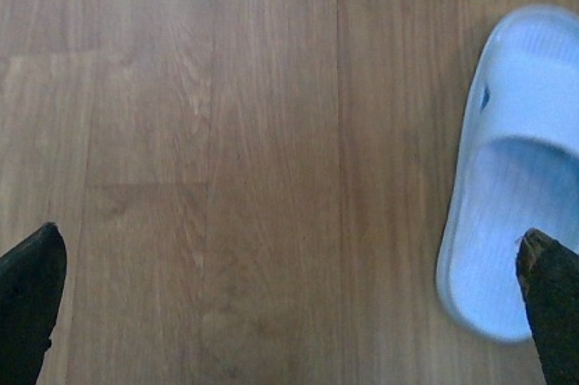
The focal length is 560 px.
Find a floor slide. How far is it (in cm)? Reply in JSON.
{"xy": [536, 161], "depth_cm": 39.2}
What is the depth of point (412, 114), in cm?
44.1
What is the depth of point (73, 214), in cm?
47.2
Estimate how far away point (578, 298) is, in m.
0.082
